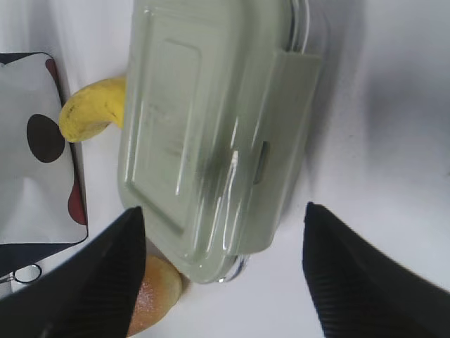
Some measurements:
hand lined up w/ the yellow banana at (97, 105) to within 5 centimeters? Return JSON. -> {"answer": false}
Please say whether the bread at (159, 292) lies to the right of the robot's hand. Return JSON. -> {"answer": false}
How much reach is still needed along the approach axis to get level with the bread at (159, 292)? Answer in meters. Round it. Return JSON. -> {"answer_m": 0.09}
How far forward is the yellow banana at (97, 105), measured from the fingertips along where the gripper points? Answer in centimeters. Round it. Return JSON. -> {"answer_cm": 17}
